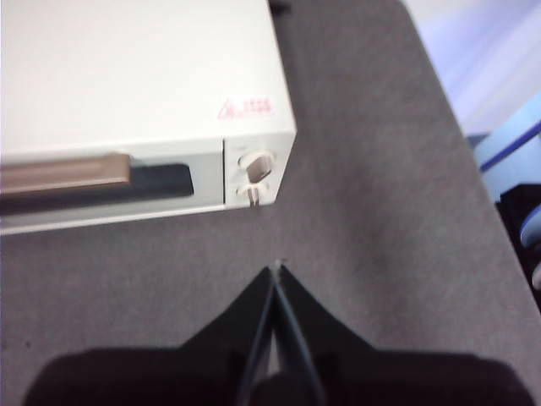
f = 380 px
Comparing how far the point at column 25, row 222 and the point at column 363, row 97 are from the camera, the nearer is the point at column 25, row 222.
Comparing how far the point at column 462, row 249 and the point at column 88, row 375 are from the camera, the nearer is the point at column 88, row 375.
Comparing how far the point at column 212, row 280 and the point at column 330, row 24 are from the camera, the nearer is the point at column 212, row 280.
